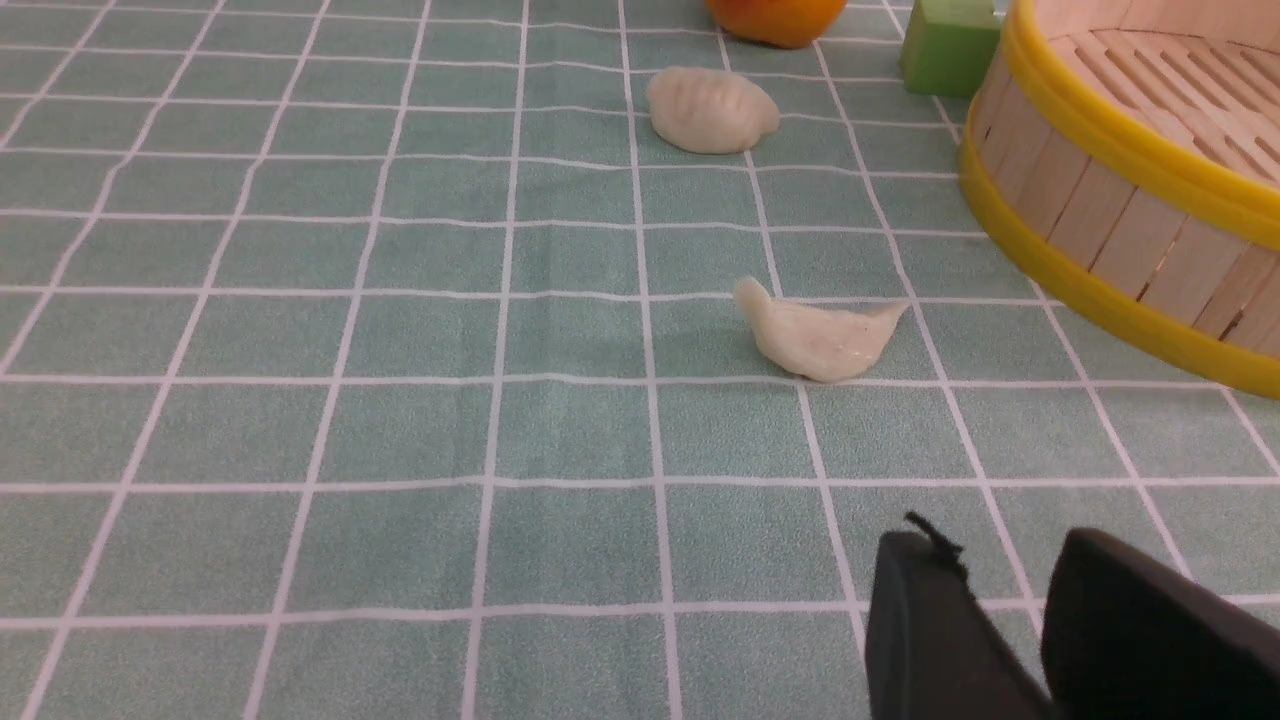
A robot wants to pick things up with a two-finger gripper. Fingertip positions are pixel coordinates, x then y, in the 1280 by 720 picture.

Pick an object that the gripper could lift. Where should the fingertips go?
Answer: [[633, 133], [802, 114]]

